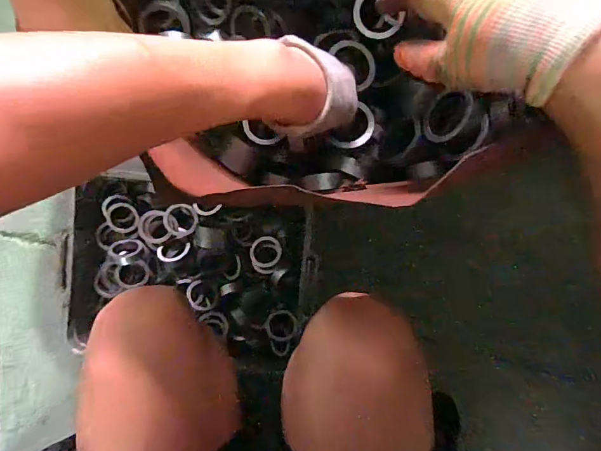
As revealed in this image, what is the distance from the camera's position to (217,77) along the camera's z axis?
9.57 inches

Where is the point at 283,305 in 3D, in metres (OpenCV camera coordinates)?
(-0.027, 0.134, 0.661)

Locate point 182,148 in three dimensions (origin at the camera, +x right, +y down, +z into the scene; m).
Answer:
(-0.120, -0.078, 0.407)

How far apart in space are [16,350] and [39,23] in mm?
720

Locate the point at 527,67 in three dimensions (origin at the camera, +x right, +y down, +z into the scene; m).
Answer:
(0.118, -0.082, 0.199)

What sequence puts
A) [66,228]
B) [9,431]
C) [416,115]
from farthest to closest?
[9,431]
[66,228]
[416,115]

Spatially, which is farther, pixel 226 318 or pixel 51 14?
pixel 226 318

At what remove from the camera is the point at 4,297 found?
764mm

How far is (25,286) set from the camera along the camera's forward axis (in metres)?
0.782

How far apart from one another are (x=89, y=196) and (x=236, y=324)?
0.327m

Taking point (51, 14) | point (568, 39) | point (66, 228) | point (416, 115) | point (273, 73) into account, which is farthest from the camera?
point (66, 228)

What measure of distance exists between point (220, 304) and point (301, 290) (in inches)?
5.58

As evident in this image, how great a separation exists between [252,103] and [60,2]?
0.189m

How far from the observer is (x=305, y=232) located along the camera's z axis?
0.630m

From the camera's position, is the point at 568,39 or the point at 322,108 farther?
the point at 322,108

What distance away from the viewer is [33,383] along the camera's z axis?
78.9 cm

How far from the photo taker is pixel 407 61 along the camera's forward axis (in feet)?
0.873

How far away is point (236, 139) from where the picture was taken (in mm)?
444

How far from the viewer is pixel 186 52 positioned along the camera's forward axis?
23.0 centimetres

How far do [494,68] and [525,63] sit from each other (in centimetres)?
1.7

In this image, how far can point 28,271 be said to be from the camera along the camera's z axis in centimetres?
78.1

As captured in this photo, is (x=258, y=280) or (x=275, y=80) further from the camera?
(x=258, y=280)

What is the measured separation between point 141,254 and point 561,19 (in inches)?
25.93
